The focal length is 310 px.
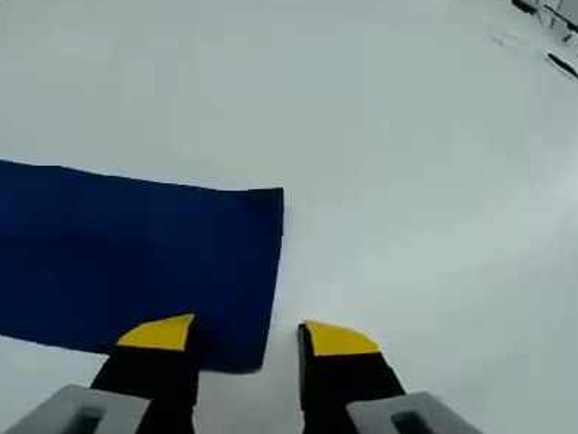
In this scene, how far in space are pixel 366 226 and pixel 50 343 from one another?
6.35 inches

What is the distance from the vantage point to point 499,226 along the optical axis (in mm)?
167

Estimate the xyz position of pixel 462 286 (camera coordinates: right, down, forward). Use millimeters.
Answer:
(93, 39, 143)

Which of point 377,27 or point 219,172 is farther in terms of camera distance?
point 377,27

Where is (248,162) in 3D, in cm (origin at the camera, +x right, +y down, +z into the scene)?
(-2.2, -3.0, 16.7)

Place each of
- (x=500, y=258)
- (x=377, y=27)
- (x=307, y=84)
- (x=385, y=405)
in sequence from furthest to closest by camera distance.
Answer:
1. (x=377, y=27)
2. (x=307, y=84)
3. (x=500, y=258)
4. (x=385, y=405)

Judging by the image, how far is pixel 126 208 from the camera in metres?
0.140

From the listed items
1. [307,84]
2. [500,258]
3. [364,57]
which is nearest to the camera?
[500,258]

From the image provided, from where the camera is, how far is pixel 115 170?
0.498 feet

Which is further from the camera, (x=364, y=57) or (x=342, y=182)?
(x=364, y=57)

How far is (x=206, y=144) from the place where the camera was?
170 millimetres

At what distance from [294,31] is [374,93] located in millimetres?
112

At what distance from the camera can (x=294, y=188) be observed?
0.161 meters

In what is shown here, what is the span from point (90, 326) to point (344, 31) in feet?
1.075

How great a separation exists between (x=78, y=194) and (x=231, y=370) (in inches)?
4.75

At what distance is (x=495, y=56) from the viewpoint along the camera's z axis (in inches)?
13.00

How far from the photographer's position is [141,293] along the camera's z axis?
0.120 metres

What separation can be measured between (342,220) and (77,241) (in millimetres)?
134

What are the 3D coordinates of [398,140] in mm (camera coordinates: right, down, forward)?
(74, -49, 193)

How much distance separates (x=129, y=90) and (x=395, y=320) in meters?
0.224

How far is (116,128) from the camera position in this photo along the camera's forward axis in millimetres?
169

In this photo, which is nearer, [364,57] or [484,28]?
[364,57]

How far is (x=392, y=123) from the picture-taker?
202 mm
